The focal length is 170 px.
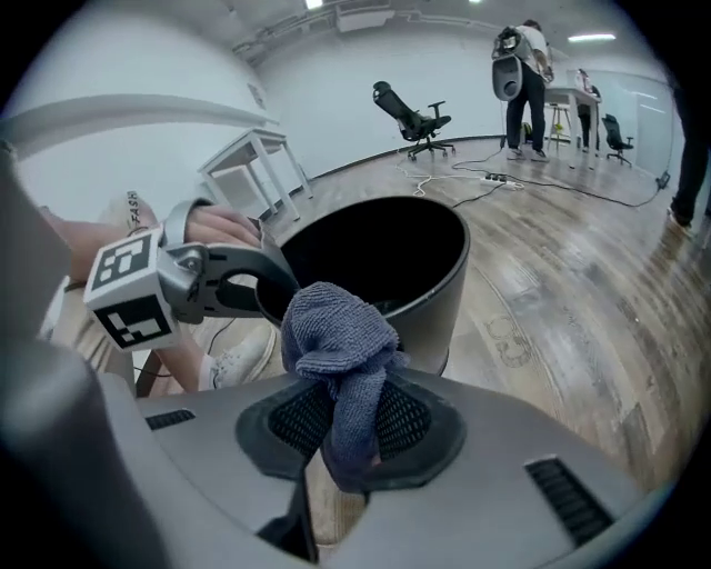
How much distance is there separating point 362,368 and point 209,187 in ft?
5.685

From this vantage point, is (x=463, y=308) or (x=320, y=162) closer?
(x=463, y=308)

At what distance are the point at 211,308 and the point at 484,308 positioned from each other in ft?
1.512

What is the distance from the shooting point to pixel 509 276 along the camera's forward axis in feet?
1.072

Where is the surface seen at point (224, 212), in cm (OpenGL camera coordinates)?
(-13.5, 7.4, -14.6)

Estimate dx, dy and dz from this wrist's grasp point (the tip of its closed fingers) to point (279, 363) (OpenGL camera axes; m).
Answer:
(-0.176, -0.151, -0.272)

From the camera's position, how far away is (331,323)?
82 mm

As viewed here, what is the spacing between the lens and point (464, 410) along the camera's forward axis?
4.5 cm

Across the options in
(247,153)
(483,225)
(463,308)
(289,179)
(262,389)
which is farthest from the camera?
(289,179)

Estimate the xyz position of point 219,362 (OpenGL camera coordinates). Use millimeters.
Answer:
(-292, -177, -291)

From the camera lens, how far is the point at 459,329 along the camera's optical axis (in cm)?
29.5

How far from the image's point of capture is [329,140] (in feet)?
8.557

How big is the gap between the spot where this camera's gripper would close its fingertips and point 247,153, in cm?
173.7

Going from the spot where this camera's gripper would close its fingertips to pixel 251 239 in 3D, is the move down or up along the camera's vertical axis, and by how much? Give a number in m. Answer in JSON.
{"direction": "up", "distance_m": 0.097}

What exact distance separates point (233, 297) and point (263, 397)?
15.4 centimetres

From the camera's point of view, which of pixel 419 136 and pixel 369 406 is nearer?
pixel 369 406

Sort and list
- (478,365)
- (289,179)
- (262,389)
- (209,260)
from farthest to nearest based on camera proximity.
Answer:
(289,179) > (478,365) > (209,260) > (262,389)

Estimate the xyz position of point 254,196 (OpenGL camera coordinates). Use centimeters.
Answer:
(-112.1, 99.7, -165.6)

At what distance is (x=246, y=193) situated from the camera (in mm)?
1520

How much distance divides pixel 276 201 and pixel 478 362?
2.526 meters

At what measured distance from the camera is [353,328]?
0.262ft

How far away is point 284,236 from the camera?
108.7cm

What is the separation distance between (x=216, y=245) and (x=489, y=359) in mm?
411

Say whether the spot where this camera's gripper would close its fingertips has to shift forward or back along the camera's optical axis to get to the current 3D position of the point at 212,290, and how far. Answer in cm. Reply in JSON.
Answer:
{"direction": "forward", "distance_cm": 3.1}

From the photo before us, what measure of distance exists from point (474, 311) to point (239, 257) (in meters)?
0.408

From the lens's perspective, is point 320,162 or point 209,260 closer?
point 209,260

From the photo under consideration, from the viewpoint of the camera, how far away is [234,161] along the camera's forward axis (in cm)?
108.7
